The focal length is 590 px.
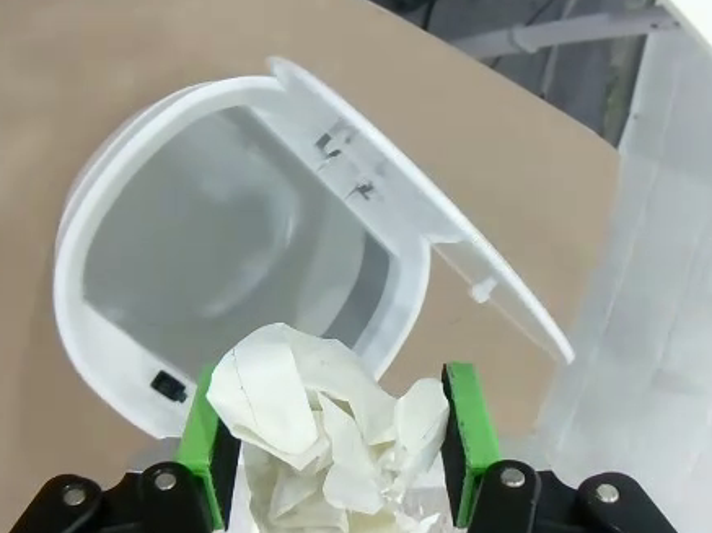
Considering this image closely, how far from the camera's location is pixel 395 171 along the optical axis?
0.686 feet

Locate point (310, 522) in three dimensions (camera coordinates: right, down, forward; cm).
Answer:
(-1.1, 5.9, 12.8)

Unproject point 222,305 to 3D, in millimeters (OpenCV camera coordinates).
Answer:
(-78, 23, 337)

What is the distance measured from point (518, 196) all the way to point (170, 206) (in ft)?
0.836

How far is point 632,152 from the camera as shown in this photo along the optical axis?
1.627m

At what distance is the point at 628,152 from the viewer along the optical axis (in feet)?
5.384

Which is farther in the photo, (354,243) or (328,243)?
(328,243)

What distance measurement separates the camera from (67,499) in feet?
0.316

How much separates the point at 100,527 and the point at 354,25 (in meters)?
0.319

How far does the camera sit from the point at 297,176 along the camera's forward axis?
0.334 meters

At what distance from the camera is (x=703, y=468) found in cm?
126.0

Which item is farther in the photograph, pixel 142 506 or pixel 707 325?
pixel 707 325

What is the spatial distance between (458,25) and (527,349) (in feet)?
3.748

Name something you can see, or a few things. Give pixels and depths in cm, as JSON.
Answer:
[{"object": "white bin", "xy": [74, 261], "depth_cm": 17.4}]

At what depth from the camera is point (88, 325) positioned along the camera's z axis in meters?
0.183

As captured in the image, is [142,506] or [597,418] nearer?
[142,506]

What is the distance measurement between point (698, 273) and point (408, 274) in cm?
144.1

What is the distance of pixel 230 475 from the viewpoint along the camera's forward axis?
0.121 m
